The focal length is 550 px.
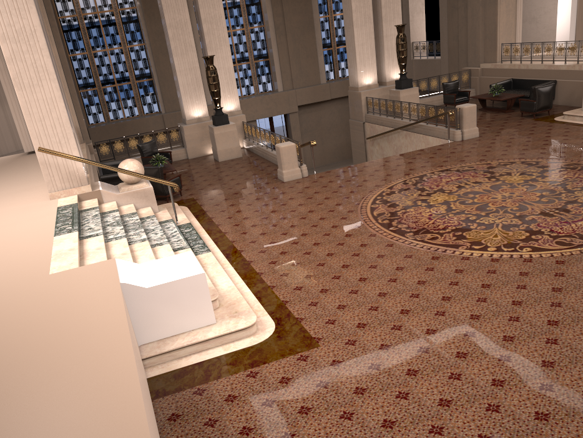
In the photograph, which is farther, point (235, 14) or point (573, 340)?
point (235, 14)

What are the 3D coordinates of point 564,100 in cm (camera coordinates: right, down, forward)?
(796, -343, 1650)

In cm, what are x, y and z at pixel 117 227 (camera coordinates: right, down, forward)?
(-277, 14, 876)

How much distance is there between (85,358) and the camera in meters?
4.43

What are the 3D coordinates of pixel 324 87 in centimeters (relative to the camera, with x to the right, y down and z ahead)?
(147, -575, 2493)

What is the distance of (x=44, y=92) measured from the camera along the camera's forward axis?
9.62 m

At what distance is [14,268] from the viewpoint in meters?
6.78

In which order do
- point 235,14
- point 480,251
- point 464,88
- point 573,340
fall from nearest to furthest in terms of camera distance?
point 573,340
point 480,251
point 464,88
point 235,14

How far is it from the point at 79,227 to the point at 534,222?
23.1 feet

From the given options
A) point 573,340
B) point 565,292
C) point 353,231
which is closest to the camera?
point 573,340

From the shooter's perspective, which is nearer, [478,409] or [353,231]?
[478,409]

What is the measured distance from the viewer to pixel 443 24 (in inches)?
856

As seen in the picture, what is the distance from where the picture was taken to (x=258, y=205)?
37.1 feet

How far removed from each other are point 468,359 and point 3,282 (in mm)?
5280

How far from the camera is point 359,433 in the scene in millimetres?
4516

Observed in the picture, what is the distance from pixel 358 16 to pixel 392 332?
14206 millimetres

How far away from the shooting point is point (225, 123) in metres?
15.9

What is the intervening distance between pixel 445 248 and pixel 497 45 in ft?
44.9

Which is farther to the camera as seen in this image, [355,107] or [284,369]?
[355,107]

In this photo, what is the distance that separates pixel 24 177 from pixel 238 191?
4.82m

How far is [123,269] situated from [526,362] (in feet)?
14.5

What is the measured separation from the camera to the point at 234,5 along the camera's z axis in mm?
23744

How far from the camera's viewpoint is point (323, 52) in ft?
83.9
